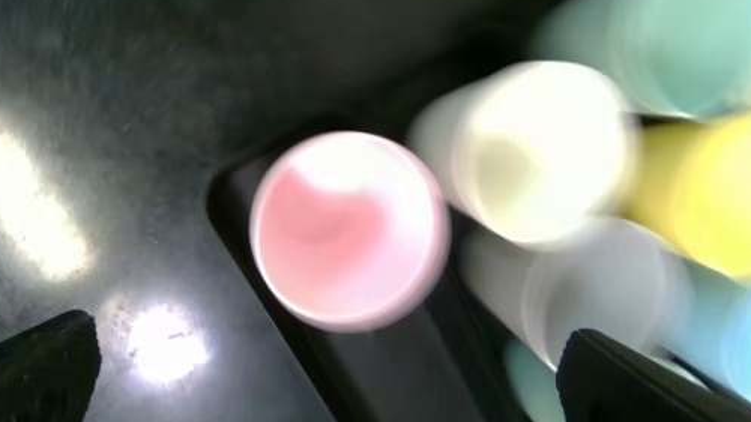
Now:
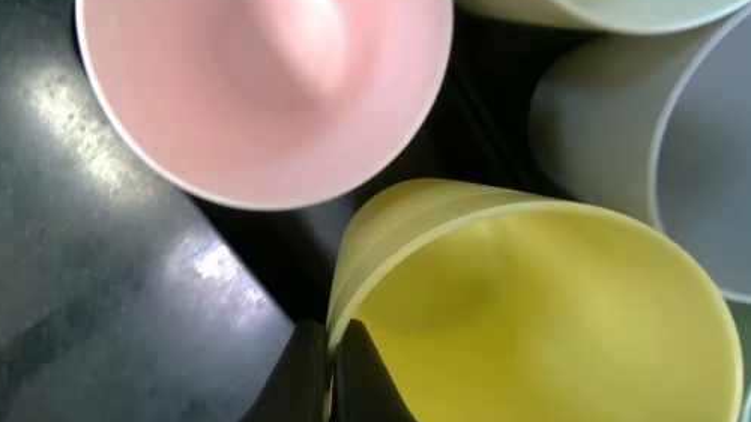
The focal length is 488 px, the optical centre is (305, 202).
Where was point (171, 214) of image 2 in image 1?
[215, 308]
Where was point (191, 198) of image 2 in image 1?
[230, 298]
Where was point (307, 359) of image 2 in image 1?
on the gripper
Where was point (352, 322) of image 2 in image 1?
on the gripper
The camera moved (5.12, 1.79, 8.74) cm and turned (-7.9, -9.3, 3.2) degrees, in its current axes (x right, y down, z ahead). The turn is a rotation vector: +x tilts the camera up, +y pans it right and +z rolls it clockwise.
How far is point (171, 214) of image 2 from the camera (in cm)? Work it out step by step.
Same point in image 1: (215, 308)
Lens distortion: small
With the camera's turn undone = (215, 308) rotated by (7.9, 9.3, -3.2) degrees = (300, 240)
Shift in x = 300 - 171 = 129 px
Pixels from centre = 300 - 305 = -5 px
Depth = (focal length * move right - pixels from centre * move ahead) / shift = (488 * 5.12 - (-5) * 8.74) / 129 = (2498.56 - (-43.7)) / 129 = 2542.26 / 129 = 19.7 cm
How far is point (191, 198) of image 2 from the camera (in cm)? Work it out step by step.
Same point in image 1: (230, 298)
Lens distortion: small
With the camera's turn undone = (230, 298) rotated by (7.9, 9.3, -3.2) degrees = (314, 230)
Shift in x = 314 - 191 = 123 px
Pixels from centre = 314 - 305 = 9 px
Depth = (focal length * move right - pixels from centre * move ahead) / shift = (488 * 5.12 - 9 * 8.74) / 123 = (2498.56 - 78.66) / 123 = 2419.9 / 123 = 19.7 cm
